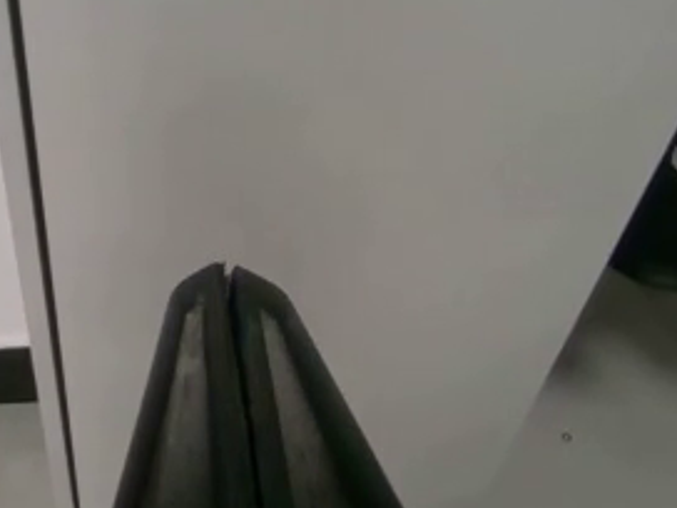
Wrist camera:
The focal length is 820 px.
I'm wondering how far the surface at <245, 160> is from the surface at <538, 38>. I need it in centimetres. Answer: 9.6
What's the distance from my viewpoint to the surface at <538, 38>? I need it in centimetres. Answer: 27.5
Could you estimate how far the surface at <451, 205> is from the camera? I need it in centimetres. Answer: 30.9
For this image, determine the depth of the surface at <553, 68>. I need it in centimetres. Answer: 28.3
How much is the distance from the surface at <578, 491> to the surface at <451, 205>? I need it in centimetres. Answer: 32.9
whether the surface at <245, 160> is farther from the viewer than the surface at <46, 21>
Answer yes or no. Answer: yes
